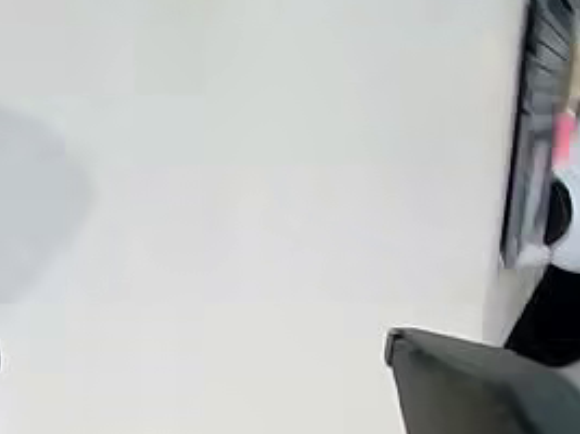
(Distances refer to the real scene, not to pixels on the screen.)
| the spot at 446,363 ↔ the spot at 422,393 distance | 1 centimeter |
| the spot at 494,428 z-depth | 7 centimeters |
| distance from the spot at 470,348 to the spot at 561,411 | 2 centimeters |
